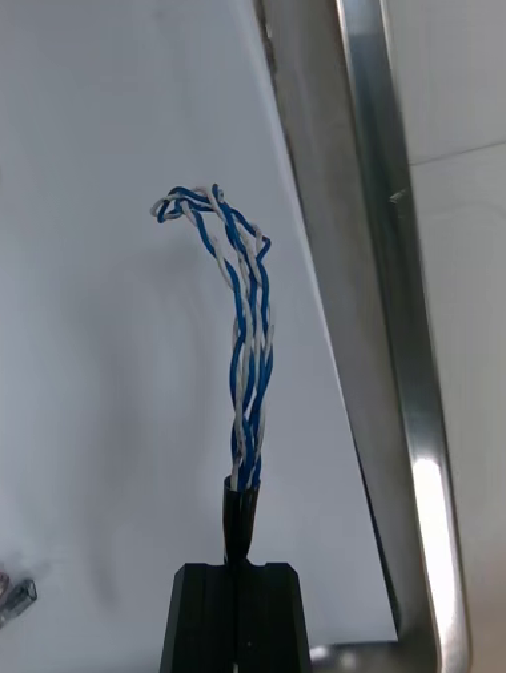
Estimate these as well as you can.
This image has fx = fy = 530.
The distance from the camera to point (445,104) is 5.9 inches.
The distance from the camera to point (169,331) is 5.9 inches.
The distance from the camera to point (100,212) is 5.5 inches.
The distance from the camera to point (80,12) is 5.0 inches.
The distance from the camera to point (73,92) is 5.2 inches.
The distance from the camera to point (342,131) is 5.0 inches.
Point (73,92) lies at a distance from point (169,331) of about 2.7 inches.
